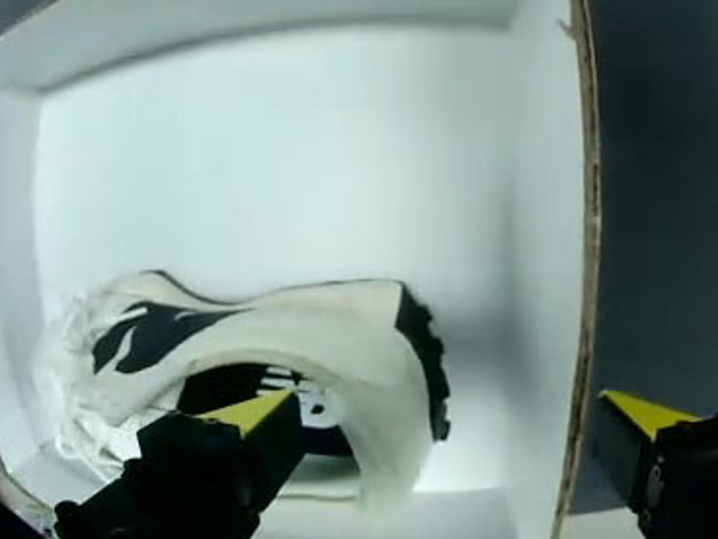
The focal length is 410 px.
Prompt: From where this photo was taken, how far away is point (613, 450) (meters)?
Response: 0.082 m

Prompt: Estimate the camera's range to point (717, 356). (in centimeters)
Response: 19.4 cm

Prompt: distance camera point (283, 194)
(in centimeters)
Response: 22.5 cm

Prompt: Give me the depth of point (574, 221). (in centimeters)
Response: 11.6 cm

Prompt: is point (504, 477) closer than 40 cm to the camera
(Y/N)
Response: Y

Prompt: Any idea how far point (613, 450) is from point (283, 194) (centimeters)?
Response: 19.7 cm

